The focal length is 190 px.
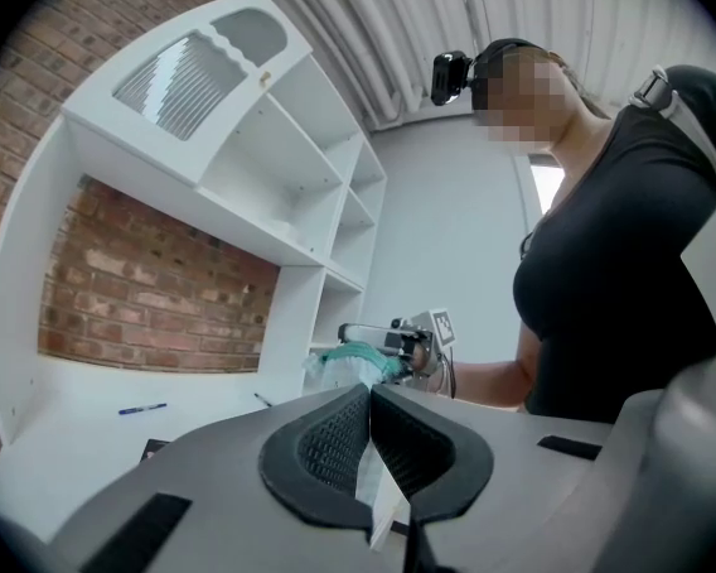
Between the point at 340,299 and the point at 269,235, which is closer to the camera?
the point at 269,235

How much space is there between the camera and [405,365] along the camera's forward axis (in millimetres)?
261

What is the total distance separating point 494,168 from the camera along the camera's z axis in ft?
2.88

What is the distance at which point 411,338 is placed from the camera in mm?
258

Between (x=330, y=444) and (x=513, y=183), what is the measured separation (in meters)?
1.31

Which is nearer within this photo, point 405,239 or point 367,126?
point 405,239

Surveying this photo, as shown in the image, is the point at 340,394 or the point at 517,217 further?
the point at 517,217

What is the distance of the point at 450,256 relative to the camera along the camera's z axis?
2.833ft

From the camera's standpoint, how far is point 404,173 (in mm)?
1146

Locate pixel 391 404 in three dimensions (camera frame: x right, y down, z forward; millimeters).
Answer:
(16, 57, 83)

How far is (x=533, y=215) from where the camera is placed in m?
0.72

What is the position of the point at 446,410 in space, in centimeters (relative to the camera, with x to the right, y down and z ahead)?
(3.8, 5.4, 6.9)

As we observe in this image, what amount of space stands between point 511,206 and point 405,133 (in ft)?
3.41

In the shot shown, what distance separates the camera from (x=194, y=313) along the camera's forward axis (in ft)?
1.70

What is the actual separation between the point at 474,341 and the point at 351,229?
78.7cm

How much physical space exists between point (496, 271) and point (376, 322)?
2.019 ft

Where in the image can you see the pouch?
(375,481)

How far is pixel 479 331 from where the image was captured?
2.352 feet
